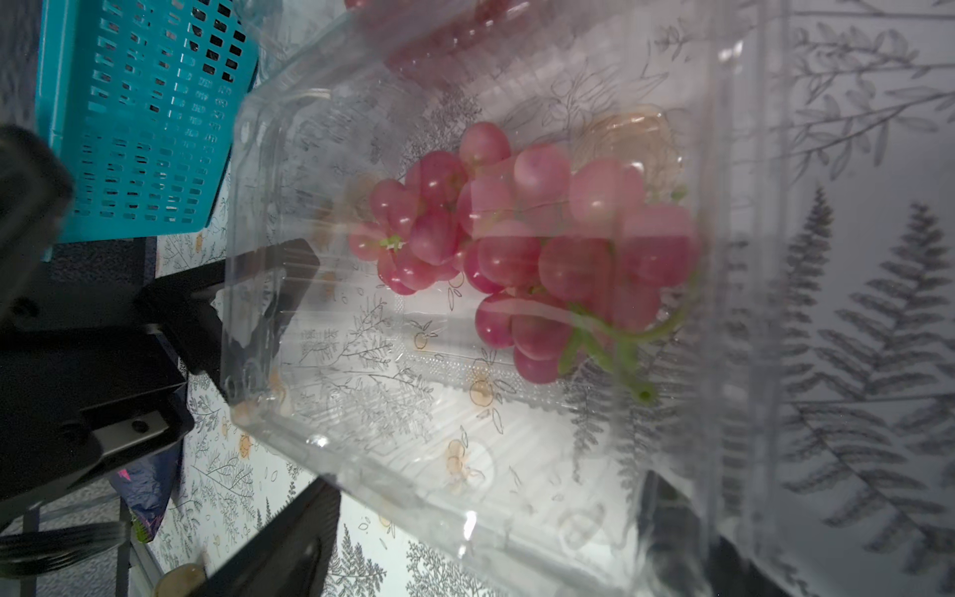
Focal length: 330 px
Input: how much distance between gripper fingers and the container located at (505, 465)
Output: 5.0 centimetres
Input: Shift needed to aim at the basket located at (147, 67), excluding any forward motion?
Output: Left 24.7 centimetres; up 12.1 centimetres
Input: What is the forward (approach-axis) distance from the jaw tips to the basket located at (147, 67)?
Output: 22.5 centimetres
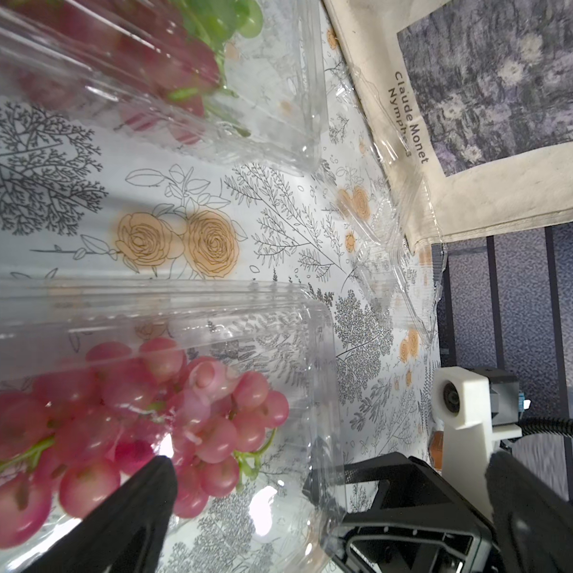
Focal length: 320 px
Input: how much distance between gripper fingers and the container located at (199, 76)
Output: 15.3 centimetres
